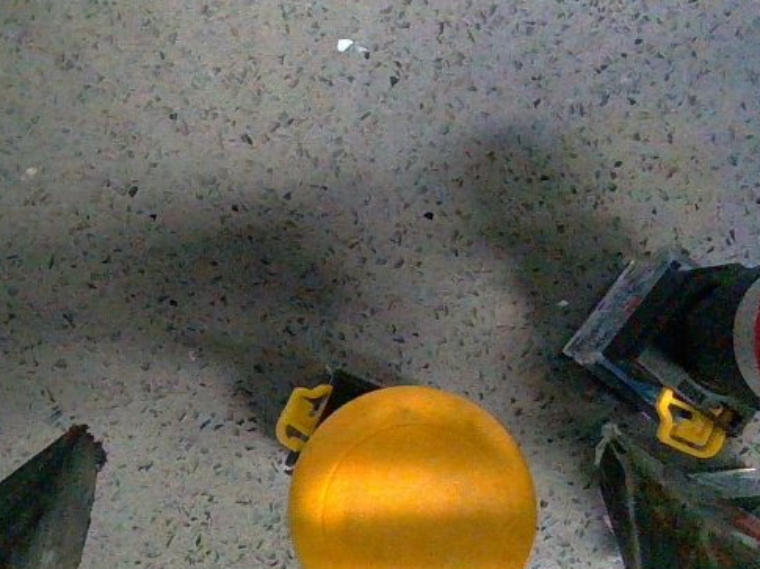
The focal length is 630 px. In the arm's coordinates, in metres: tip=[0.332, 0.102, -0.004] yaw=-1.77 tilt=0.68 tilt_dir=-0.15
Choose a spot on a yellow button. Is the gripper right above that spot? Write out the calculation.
Yellow button: at (412, 508)
Spot straight below the gripper: (342, 451)
Error right in the picture ≈ 0.010 m
Error up in the picture ≈ -0.007 m
Picture right, in the arm's axes = (cos(yaw), sin(yaw)) = (cos(-1.77), sin(-1.77)) = (-0.198, -0.980)
Picture up, in the arm's axes = (-sin(yaw), cos(yaw)) = (0.980, -0.198)
Move = error right * picture right + error up * picture up = 0.010 * (-0.198, -0.980) + (-0.007) * (0.980, -0.198) = (-0.009, -0.008) m
Target = tip + move = (0.332, 0.102) + (-0.009, -0.008) = (0.323, 0.094) m
Distance to move = sqrt((-0.009)^2 + (-0.008)^2) = 0.012 m
Lined up (within 0.02 m)? 0.012 < 0.02, so yes
